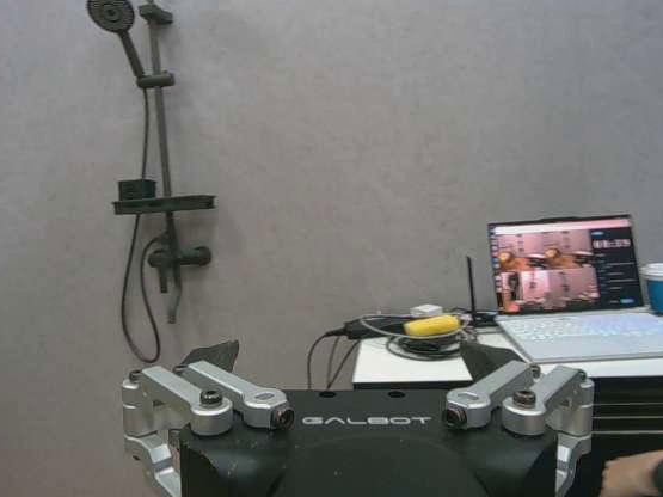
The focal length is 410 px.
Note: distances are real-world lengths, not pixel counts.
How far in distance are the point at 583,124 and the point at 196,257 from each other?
1082 mm

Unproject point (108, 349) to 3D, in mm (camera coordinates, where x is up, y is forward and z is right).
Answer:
(-304, 1265, -673)

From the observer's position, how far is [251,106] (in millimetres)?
1121

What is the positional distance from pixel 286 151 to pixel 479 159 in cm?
51.6

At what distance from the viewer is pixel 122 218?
120.6cm

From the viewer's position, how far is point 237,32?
3.602ft

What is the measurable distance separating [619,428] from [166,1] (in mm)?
1428

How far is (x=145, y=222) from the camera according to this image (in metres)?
1.198

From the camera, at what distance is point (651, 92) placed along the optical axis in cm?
100.6

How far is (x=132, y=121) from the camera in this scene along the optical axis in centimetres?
116.2

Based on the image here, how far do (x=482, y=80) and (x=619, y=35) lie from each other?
0.349m

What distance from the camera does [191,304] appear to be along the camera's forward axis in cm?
121.6

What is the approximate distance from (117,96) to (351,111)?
2.210 feet

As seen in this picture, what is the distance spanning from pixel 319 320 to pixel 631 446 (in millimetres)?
721

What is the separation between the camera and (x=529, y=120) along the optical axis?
3.427ft

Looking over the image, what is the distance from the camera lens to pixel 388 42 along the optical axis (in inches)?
41.66

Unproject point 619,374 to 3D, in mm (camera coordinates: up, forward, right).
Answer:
(-211, 702, 483)

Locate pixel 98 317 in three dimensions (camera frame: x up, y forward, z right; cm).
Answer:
(-20.6, 125.5, -69.9)
